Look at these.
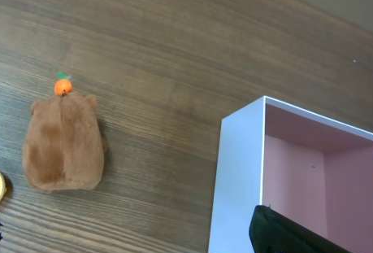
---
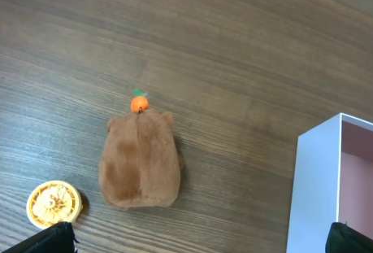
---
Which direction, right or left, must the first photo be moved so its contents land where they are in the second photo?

right

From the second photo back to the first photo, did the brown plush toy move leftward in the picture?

yes

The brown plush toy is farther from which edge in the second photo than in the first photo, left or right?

left

